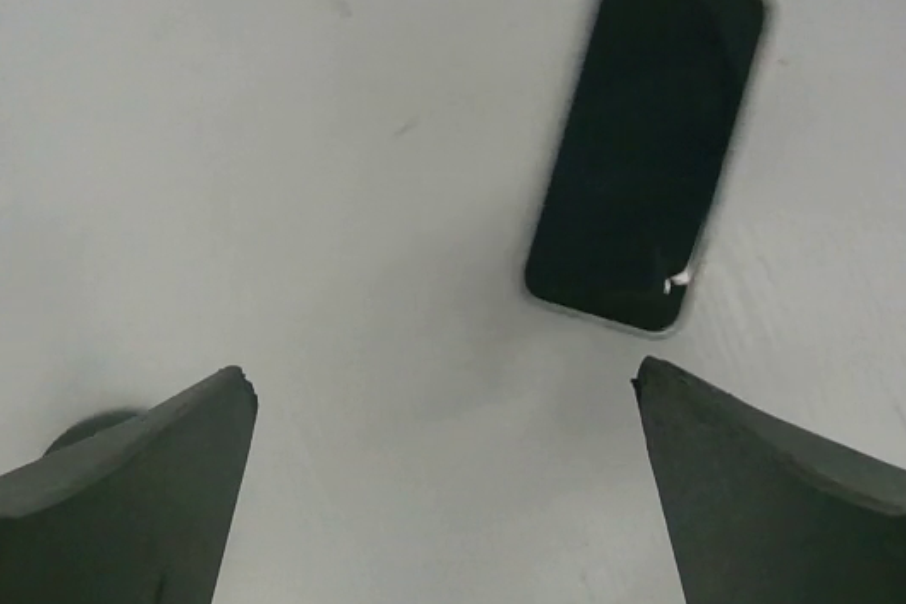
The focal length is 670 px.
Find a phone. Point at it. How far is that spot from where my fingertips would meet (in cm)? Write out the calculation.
Where the fingertips would meet: pixel (444, 374), depth ≈ 14.9 cm
Phone: pixel (671, 55), depth ≈ 27.1 cm
Ahead = object depth - fingertip depth = 27.1 - 14.9 = 12.2 cm
Right of the fingertips ≈ 9.2 cm
Down from the fingertips ≈ -11.6 cm
Total distance = sqrt(ahead^2 + right^2 + down^2) = sqrt(12.2^2 + 9.2^2 + (-11.6)^2) = 19.2 cm
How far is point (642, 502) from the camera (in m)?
0.287
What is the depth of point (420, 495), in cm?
31.1
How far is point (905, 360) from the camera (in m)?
0.260
